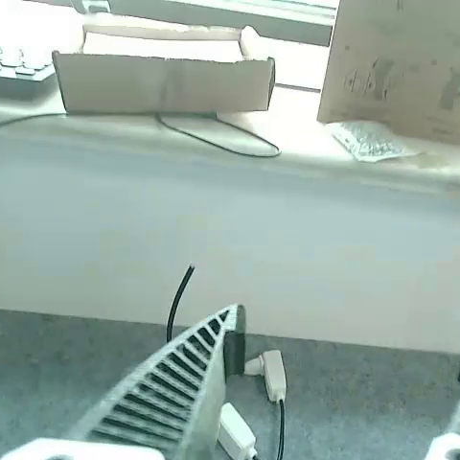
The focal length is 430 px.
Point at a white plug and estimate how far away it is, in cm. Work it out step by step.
Location: (266, 364)
Edge pixels: (261, 355), (271, 401)
Apparent span = √((271 − 261)² + (401 − 355)²) = 47 px
True span ≈ 4.9 cm
Depth = focal length × true span / apparent span = 430 × 4.9 / 47 = 44.8 cm
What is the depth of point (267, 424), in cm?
45.1
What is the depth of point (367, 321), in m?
0.535
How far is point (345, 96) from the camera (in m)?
0.409
